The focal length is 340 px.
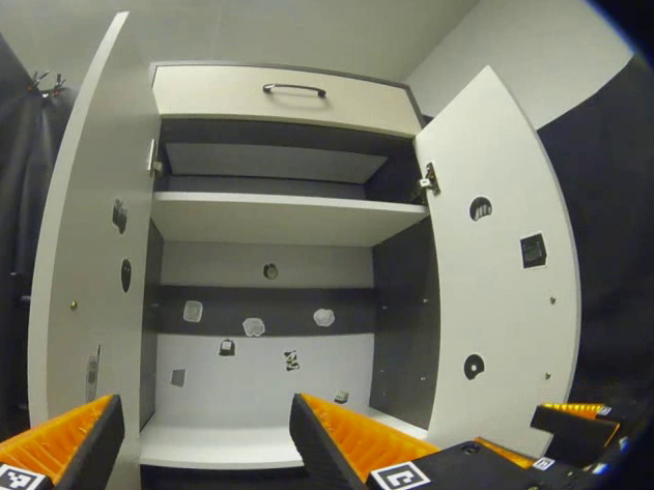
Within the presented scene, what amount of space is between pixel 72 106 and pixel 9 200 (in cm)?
41.2

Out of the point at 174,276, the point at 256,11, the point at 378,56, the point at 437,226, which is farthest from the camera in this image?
the point at 378,56

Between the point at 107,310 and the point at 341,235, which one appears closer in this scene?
the point at 107,310

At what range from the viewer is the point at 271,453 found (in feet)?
1.397

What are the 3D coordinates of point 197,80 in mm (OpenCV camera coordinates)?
(-208, -350, 508)

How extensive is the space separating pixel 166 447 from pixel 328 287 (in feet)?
1.616

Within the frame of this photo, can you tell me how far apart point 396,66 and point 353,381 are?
1.832 meters

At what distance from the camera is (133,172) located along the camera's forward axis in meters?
0.319

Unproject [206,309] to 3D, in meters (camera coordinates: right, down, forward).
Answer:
(-0.247, 0.155, 0.648)

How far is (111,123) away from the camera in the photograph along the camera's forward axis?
23.5cm

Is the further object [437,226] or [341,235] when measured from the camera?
[341,235]

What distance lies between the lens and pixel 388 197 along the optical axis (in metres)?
0.716

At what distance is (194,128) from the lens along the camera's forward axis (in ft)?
1.698

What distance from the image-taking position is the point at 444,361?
491 millimetres

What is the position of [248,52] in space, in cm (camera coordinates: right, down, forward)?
(-30.5, -114.2, 143.4)

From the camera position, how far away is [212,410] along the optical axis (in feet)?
1.984

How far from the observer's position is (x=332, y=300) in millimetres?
735

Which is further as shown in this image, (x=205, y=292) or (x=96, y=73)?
(x=205, y=292)

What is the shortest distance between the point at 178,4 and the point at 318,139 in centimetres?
117.1

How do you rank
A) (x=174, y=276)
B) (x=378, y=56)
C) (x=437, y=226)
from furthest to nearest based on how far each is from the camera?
(x=378, y=56)
(x=174, y=276)
(x=437, y=226)

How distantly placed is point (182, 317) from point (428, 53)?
1945mm

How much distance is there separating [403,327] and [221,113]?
1.825 feet

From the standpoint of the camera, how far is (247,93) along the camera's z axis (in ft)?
1.727
